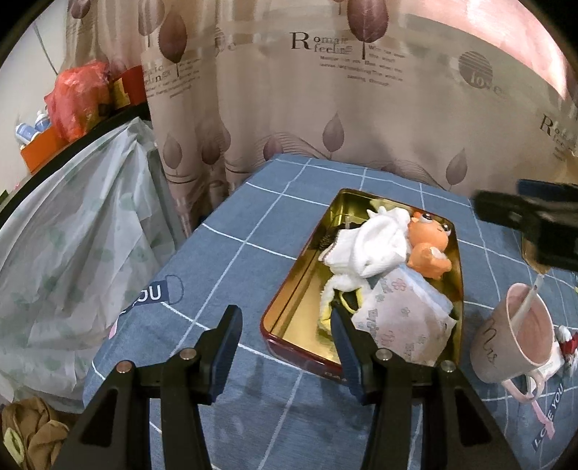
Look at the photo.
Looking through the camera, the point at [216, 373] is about 67 mm away.
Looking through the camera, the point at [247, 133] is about 486 mm away.
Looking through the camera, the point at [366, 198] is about 305 mm away.
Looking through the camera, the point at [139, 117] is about 502 mm away.
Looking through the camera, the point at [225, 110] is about 424 mm away.
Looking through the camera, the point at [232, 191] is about 590 mm away.
